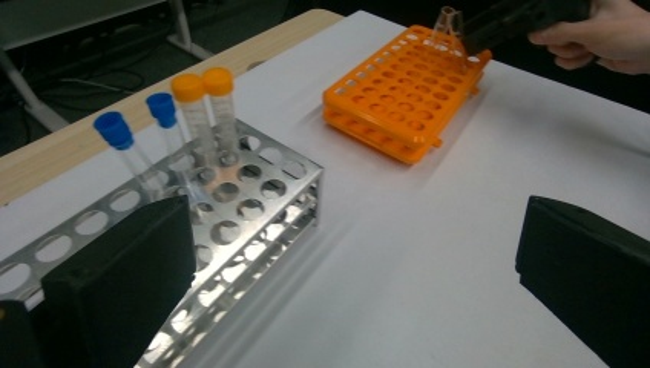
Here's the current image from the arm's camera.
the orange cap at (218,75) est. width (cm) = 1.8
